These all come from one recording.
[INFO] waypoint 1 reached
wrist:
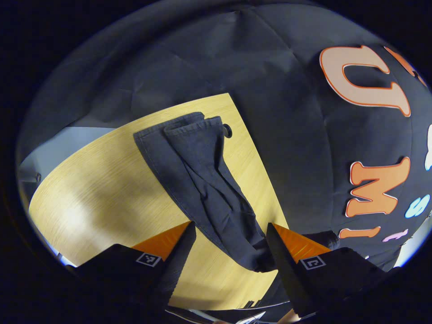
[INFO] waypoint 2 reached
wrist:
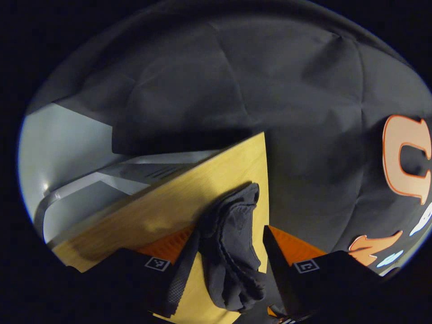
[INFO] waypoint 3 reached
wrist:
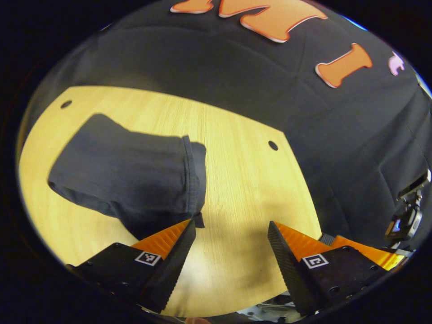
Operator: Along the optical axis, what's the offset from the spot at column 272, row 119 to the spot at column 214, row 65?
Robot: -8.7 in
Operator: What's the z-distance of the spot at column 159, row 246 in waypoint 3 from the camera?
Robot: 3.7 in
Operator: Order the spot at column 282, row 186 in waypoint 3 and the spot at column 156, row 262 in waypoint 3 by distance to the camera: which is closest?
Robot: the spot at column 156, row 262 in waypoint 3
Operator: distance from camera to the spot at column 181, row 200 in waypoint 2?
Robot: 4.7 in
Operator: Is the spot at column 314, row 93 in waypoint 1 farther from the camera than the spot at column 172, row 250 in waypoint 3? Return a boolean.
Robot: true
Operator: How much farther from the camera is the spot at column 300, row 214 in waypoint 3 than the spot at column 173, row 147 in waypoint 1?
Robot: 3.6 in
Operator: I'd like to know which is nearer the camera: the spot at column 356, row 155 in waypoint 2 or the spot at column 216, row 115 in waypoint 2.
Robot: the spot at column 356, row 155 in waypoint 2
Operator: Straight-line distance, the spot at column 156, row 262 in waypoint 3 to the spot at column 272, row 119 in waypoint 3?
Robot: 26.7 in
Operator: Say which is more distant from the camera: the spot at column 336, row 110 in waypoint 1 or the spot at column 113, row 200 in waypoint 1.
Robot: the spot at column 336, row 110 in waypoint 1
